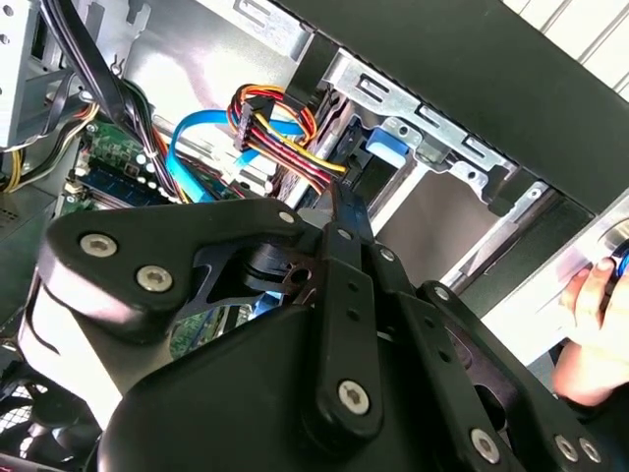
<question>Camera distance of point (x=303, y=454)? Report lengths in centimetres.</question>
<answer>about 6.1 cm</answer>
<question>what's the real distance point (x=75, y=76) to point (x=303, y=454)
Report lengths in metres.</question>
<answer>about 0.249 m</answer>
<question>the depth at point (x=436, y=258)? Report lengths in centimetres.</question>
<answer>about 23.0 cm</answer>
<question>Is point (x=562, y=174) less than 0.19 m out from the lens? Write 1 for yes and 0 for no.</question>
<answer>1</answer>
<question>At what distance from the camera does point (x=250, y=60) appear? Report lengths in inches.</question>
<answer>about 11.3 in</answer>
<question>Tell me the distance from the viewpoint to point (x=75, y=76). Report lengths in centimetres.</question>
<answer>about 22.5 cm</answer>
